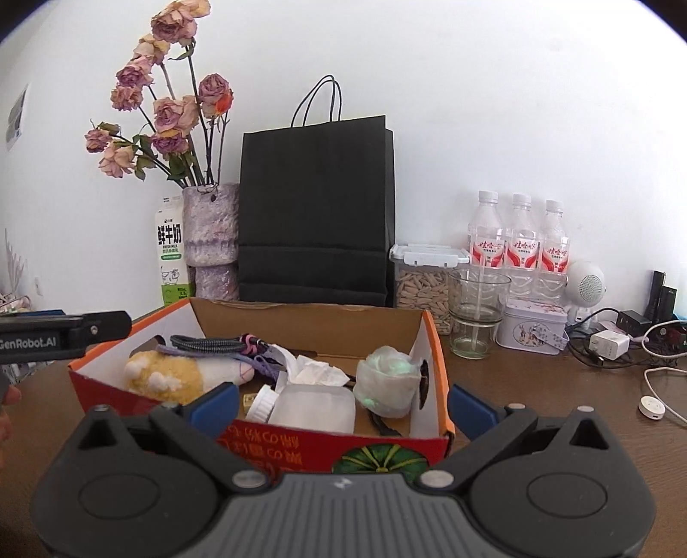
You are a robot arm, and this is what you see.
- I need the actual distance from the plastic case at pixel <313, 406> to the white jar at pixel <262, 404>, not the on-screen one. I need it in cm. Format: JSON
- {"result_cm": 4.6}
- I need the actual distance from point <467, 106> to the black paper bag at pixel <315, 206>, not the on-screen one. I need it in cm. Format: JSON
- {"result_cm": 32.6}
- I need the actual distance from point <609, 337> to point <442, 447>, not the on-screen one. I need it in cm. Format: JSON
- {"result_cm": 41.3}
